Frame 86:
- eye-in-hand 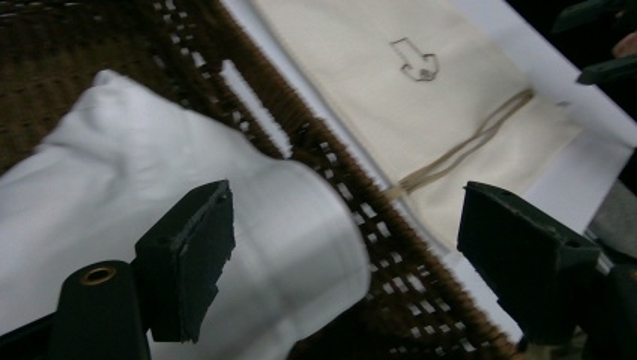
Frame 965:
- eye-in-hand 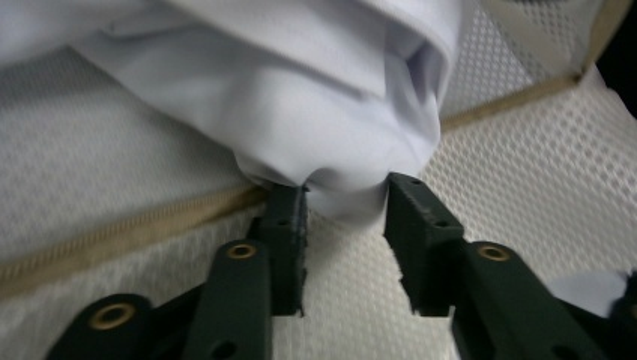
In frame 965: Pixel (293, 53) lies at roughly 3.2 inches from the camera.
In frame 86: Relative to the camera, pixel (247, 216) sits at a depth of 5.0 inches.
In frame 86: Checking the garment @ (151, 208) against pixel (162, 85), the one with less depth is the garment @ (151, 208).
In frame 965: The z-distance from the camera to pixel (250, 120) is 3.4 inches.
